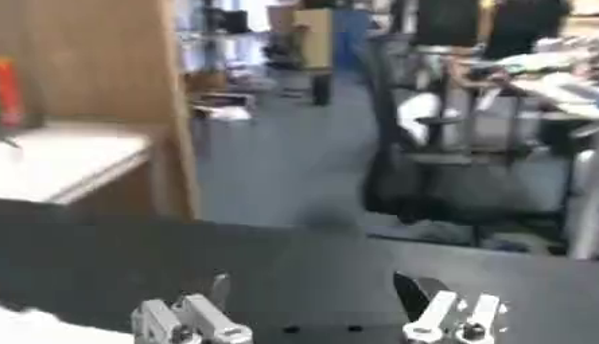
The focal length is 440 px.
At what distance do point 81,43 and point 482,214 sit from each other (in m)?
1.611

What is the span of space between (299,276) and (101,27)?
134.9 centimetres

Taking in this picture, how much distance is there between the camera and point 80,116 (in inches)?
66.70

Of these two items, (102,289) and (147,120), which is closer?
(102,289)

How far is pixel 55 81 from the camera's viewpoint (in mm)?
1671

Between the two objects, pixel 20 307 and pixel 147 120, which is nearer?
pixel 20 307

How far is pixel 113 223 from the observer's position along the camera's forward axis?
0.805 meters

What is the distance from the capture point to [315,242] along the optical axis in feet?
2.262

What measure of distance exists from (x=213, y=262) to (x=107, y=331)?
17.8 centimetres

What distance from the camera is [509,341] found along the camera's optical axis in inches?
18.16

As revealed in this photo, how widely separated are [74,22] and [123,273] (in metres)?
1.277

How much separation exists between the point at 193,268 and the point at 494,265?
425mm

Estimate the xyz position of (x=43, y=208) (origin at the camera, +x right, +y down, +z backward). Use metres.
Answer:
(-0.534, 0.077, -0.901)

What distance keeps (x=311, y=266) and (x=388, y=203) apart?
4.001 ft

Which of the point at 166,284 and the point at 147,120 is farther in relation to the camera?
the point at 147,120

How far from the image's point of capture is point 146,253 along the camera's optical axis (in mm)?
698

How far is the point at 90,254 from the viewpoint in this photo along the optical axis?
70.2 centimetres

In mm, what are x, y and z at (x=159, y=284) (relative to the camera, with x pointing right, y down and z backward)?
(-197, 158, -610)

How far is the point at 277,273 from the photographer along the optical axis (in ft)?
2.034

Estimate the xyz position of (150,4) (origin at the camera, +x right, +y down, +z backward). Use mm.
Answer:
(-505, -565, -1475)

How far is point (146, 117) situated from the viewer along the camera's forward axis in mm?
1616
